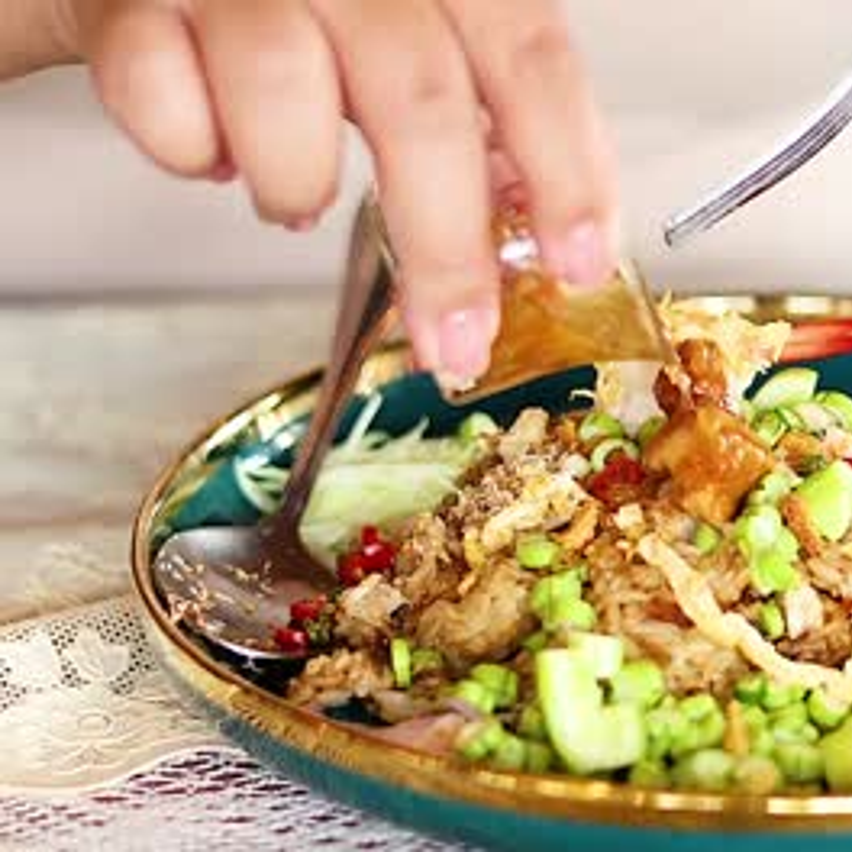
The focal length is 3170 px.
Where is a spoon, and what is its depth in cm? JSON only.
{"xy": [275, 550], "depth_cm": 68.8}
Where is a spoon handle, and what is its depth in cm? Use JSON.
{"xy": [343, 350], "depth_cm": 69.8}
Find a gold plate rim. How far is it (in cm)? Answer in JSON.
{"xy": [772, 808], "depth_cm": 55.3}
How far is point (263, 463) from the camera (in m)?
0.722
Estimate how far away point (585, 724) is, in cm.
58.2
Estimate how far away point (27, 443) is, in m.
0.779
